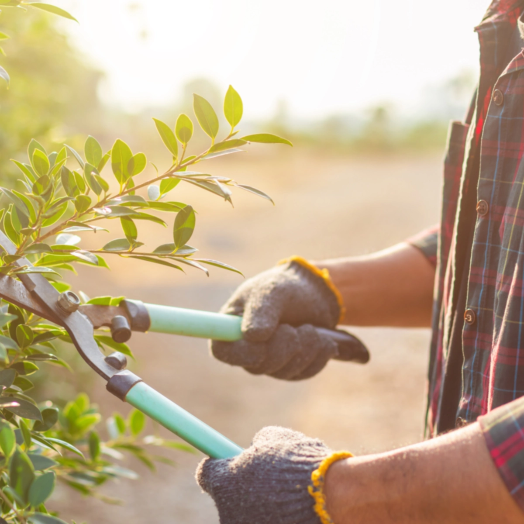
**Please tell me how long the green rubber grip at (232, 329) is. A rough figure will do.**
Somewhere around 232 millimeters.

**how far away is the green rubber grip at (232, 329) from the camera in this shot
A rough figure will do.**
Close to 855 millimeters.

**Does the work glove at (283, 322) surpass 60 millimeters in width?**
Yes.

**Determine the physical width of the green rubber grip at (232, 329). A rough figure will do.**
My estimate is 25 millimeters.

